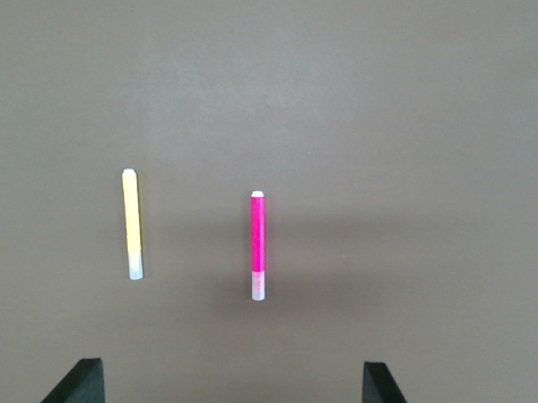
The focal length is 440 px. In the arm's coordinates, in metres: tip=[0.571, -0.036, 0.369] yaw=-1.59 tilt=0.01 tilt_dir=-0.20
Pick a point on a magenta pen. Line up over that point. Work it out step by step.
Magenta pen: at (259, 245)
Going straight down, the gripper lands at: (253, 227)
Offset right in the image ~ 0.006 m
Offset up in the image ~ -0.021 m
Image right, in the arm's axes = (cos(yaw), sin(yaw)) = (cos(-1.59), sin(-1.59)) = (-0.019, -1.000)
Image up, in the arm's axes = (-sin(yaw), cos(yaw)) = (1.000, -0.019)
Move = offset right * image right + offset up * image up = 0.006 * (-0.019, -1.000) + (-0.021) * (1.000, -0.019) = (-0.021, -0.006) m
Goal = tip + move = (0.571, -0.036) + (-0.021, -0.006) = (0.550, -0.042) m
Length of the move = sqrt((-0.021)**2 + (-0.006)**2) = 0.022 m
Lined up before the move (within 0.02 m)? 0.022 >= 0.02, so no
